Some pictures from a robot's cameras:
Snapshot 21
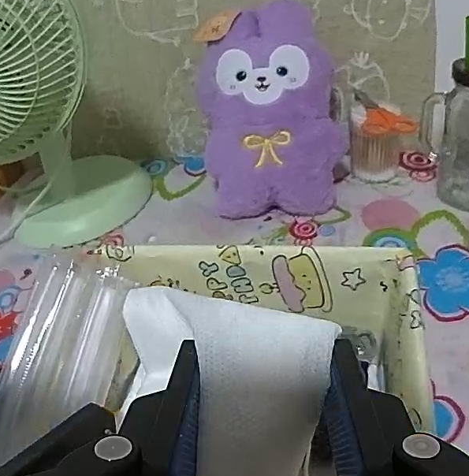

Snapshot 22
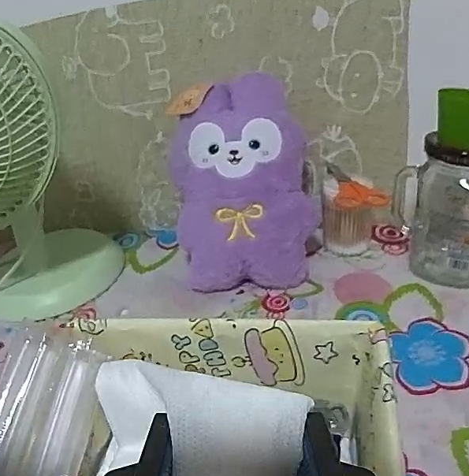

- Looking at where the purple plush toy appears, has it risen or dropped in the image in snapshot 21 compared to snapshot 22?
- Risen.
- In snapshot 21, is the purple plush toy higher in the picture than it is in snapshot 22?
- Yes.
